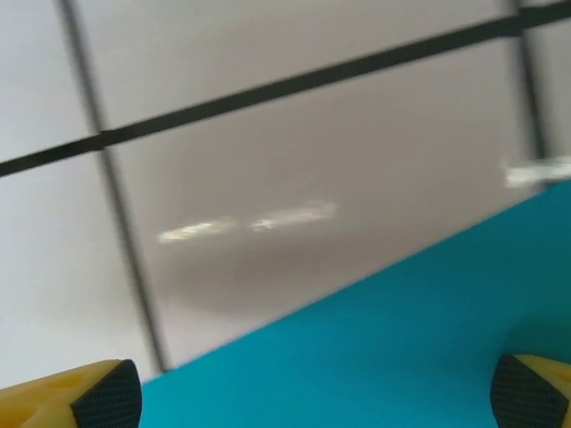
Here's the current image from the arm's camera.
the teal sheet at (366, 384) side relative to gripper (left/right): right
depth reading for the teal sheet (inches): 4
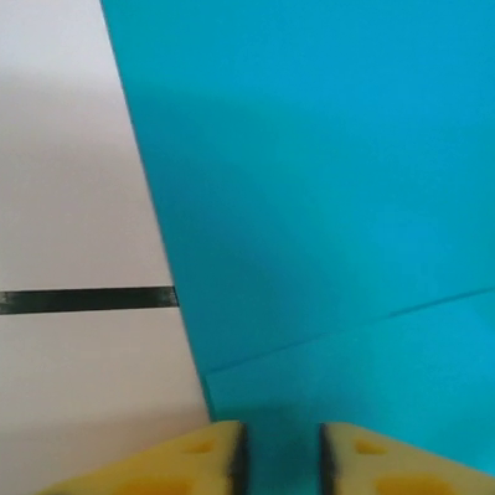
the blue paper at (374, 142) side relative to gripper (left/right): right
depth reading for the blue paper at (374, 142) (inches): 4
